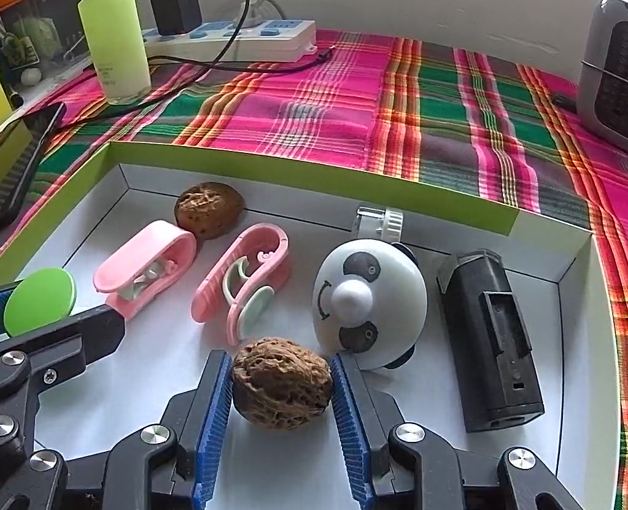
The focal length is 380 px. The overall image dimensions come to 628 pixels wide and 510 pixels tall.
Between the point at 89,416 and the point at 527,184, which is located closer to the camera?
the point at 89,416

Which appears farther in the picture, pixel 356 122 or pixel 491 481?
pixel 356 122

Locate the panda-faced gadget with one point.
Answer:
(369, 303)

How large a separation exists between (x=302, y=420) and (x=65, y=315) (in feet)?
0.275

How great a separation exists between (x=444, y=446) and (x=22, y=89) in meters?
0.617

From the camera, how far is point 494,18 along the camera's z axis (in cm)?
38.6

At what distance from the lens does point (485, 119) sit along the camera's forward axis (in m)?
0.252

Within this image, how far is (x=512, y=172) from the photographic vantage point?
0.203 metres

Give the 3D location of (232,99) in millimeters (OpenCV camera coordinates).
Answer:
(-59, -117, 262)

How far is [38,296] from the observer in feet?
0.350

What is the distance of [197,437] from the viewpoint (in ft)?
0.241

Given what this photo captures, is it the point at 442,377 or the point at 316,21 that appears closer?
the point at 442,377

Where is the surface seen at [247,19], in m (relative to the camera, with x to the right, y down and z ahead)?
(-0.064, -0.251, 0.340)

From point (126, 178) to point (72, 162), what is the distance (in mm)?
82

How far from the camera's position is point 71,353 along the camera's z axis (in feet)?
0.305

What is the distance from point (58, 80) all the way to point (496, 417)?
57.6cm

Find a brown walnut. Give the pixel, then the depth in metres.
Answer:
(280, 387), 0.100 metres

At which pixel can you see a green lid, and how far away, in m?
(40, 301), 0.106 m

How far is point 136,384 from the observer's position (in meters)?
0.125

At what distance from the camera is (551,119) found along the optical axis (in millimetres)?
265
